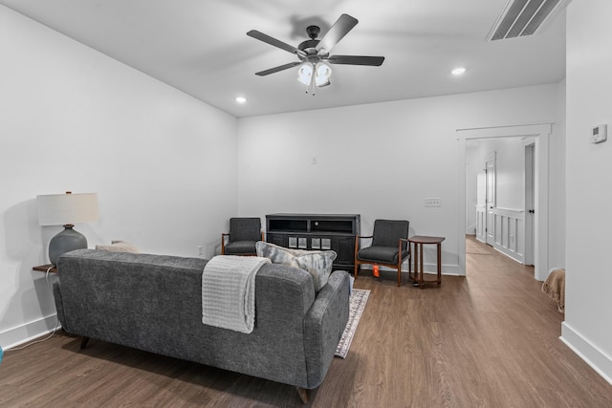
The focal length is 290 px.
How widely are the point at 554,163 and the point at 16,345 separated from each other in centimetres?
605

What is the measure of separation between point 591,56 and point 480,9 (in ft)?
2.75

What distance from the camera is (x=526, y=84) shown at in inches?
152

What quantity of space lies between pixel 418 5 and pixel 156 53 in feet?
8.35

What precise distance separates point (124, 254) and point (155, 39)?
6.71 feet

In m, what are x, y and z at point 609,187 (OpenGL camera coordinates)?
(1.88, 0.10, -1.79)

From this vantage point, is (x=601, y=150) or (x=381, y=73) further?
(x=381, y=73)

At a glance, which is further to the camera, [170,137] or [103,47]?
[170,137]

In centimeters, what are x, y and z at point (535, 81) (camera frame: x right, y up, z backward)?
(299, 159, -377)

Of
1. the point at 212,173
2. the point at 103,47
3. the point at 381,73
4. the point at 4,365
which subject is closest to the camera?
the point at 4,365

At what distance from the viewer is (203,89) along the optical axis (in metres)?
3.99

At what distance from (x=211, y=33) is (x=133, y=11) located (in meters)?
0.61

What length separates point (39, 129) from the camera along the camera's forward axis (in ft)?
8.11

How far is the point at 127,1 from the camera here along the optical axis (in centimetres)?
221

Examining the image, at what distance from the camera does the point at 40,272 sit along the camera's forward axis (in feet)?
8.17

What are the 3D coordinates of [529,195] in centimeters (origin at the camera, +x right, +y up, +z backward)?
(368, 14, -477)

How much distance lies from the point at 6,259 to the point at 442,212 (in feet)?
15.9

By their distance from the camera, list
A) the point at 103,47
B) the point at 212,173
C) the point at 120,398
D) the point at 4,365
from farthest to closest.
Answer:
the point at 212,173 > the point at 103,47 > the point at 4,365 > the point at 120,398

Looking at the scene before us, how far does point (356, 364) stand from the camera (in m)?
2.03

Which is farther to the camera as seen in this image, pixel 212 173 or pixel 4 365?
pixel 212 173

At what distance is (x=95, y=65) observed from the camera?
2.91 meters

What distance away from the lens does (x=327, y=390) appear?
176 centimetres

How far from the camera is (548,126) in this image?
12.7 ft
